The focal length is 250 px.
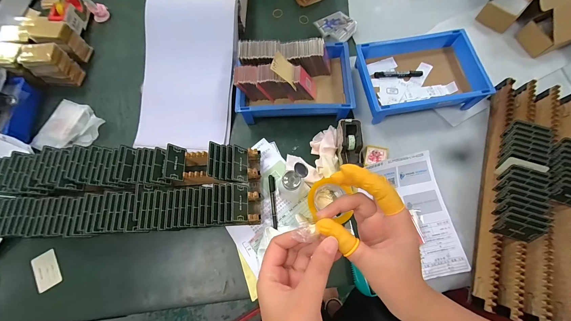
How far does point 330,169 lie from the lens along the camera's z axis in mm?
626

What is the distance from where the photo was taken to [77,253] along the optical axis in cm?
60.2

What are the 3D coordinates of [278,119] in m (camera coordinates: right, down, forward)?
(-0.019, -0.117, 0.700)

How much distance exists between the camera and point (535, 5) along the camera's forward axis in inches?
25.16

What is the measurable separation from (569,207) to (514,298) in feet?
0.780

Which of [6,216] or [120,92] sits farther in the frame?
[120,92]

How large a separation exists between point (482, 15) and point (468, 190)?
552mm

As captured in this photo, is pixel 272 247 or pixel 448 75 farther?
pixel 448 75

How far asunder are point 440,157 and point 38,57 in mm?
1129

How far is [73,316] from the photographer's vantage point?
556 mm

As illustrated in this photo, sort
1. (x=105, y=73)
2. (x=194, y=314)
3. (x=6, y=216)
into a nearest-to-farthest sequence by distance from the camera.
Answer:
(x=6, y=216), (x=105, y=73), (x=194, y=314)

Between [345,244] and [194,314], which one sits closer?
[345,244]

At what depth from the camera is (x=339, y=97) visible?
2.213ft

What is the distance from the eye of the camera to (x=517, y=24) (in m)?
0.730

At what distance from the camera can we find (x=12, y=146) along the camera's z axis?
0.626 m

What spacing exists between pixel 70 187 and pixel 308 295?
62.8cm

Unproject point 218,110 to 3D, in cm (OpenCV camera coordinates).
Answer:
(-19.2, -14.2, 70.1)

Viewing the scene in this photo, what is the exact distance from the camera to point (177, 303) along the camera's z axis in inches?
22.10

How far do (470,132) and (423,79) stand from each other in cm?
19.0

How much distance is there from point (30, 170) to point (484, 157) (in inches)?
43.19

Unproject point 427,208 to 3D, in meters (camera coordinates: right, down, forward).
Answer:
(0.355, 0.119, 0.610)

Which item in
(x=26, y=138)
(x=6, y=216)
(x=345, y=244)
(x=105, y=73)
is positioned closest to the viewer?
(x=345, y=244)

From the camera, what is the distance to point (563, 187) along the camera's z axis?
0.531 metres
